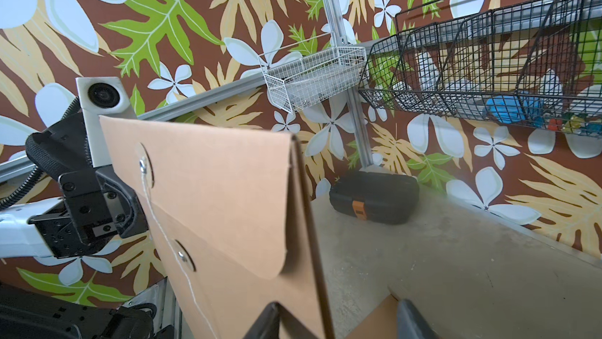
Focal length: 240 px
How far is the bag near (225, 204) laterally from where the fingertips are? [cm] No need to be exact.
4 centimeters to the left
2.7 centimeters forward along the gripper axis — would that still leave it short of the bag near (225, 204)? Write 1 for yes and 0 for no.
0
